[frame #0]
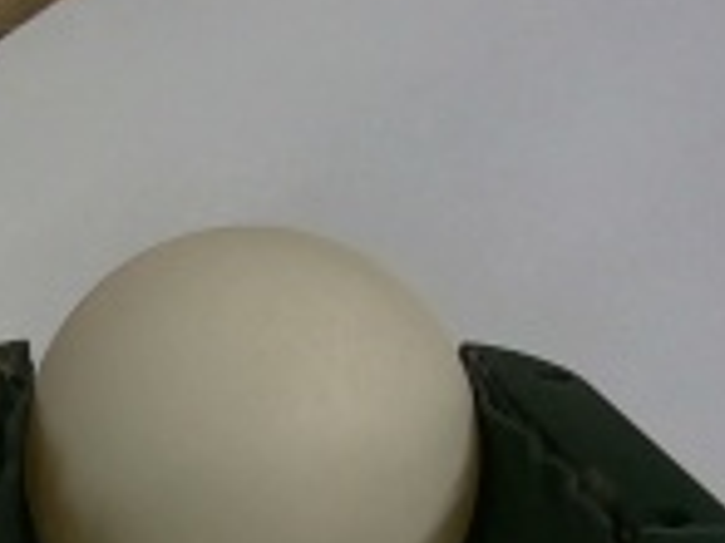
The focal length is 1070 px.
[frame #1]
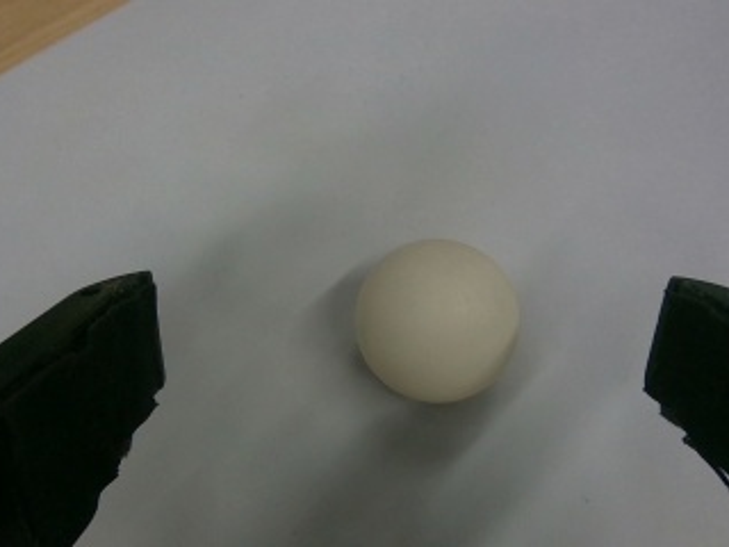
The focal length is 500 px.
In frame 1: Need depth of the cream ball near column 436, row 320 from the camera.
0.109 m
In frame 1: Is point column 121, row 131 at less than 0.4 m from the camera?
yep
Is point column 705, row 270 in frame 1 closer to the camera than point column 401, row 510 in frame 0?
nope
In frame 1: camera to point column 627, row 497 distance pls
0.128 m
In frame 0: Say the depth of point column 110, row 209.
0.274 m
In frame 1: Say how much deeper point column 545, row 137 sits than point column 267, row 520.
0.044 m
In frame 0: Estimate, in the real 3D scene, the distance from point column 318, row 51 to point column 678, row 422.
0.138 m
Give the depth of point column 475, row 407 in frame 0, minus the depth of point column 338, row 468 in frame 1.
-0.044 m
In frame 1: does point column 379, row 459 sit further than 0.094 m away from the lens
yep
